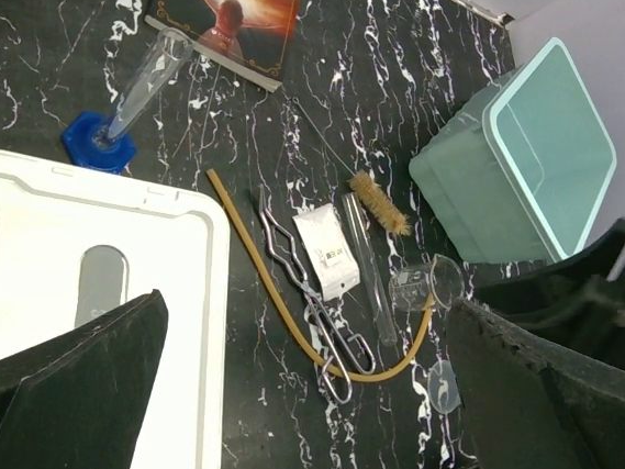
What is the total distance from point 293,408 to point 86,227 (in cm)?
25.0

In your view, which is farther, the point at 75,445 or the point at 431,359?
the point at 431,359

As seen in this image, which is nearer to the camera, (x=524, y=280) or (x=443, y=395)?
(x=524, y=280)

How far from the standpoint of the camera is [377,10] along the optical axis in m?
0.666

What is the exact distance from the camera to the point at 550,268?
33.4cm

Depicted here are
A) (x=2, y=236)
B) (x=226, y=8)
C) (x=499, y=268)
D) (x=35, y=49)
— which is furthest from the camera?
(x=499, y=268)

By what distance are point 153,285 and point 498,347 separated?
326 mm

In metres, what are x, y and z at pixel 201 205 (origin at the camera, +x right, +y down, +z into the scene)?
(-0.099, -0.025, 0.424)

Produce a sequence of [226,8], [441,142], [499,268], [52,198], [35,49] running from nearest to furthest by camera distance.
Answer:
1. [52,198]
2. [35,49]
3. [226,8]
4. [441,142]
5. [499,268]

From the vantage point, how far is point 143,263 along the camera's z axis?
0.382m

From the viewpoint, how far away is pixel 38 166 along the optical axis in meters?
0.350

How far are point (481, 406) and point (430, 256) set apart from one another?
20.48 inches

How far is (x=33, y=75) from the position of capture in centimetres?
37.3

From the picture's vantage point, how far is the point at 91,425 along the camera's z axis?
0.324 feet

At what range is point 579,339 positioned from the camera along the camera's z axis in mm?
277

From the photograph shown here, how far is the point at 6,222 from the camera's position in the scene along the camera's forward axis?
1.080 ft

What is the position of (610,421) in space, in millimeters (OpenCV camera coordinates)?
(43, 27, 67)

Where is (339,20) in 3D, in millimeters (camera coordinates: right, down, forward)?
(35, -275, 613)

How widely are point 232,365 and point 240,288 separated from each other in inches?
2.78

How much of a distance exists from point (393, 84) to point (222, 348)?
0.433 m

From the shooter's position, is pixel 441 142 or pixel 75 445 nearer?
pixel 75 445

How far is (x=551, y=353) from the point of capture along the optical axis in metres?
0.095

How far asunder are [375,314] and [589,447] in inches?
18.74
